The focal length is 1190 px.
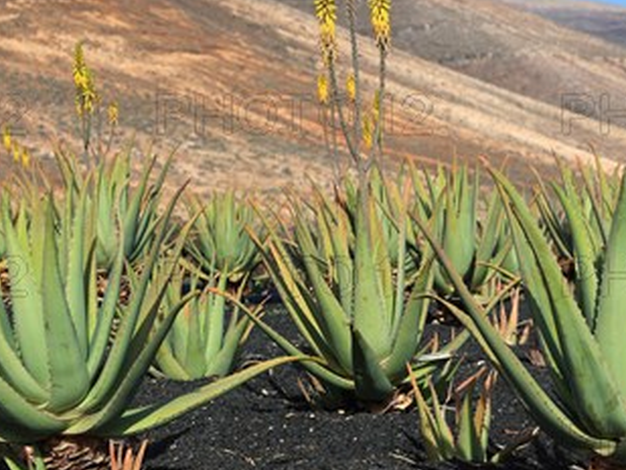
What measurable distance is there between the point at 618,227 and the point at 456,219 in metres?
4.04

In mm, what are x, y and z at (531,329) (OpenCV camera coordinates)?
(1416, 609, 7668)

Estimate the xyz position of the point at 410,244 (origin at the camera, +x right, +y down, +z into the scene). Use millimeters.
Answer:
(677, 63, 8247)

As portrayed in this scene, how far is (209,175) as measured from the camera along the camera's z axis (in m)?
24.5

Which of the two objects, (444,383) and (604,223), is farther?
(444,383)

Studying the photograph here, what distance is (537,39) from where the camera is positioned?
67200 mm

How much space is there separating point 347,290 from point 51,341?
5.66ft

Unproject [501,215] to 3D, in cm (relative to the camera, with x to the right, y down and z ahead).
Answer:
(131, -13, 818)

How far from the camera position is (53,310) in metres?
3.84

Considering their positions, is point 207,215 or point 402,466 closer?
point 402,466

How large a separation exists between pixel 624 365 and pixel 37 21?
29.9 metres

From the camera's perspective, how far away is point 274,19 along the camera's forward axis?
4749 centimetres

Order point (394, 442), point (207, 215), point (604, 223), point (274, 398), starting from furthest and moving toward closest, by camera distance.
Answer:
1. point (207, 215)
2. point (274, 398)
3. point (394, 442)
4. point (604, 223)

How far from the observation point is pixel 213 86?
3232 centimetres

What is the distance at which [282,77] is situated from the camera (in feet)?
116

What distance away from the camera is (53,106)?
2729 cm

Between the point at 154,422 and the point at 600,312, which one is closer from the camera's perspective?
the point at 600,312

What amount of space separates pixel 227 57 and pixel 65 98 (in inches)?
330

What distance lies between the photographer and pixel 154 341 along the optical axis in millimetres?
3796

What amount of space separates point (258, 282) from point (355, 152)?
17.8 feet

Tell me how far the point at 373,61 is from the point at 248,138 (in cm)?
1919

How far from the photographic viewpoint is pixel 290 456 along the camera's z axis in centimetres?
457

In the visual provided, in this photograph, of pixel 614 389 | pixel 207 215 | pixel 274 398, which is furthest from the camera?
pixel 207 215
